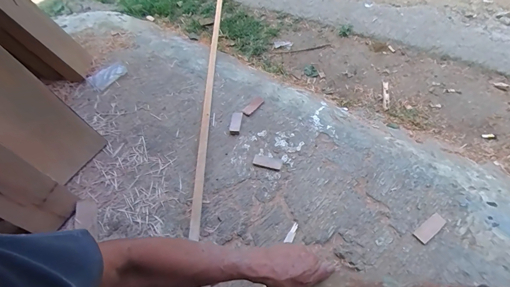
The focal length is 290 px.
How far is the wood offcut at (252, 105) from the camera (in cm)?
88.4
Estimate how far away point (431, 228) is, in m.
0.620
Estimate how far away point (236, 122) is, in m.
0.843
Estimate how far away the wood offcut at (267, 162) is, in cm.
77.3
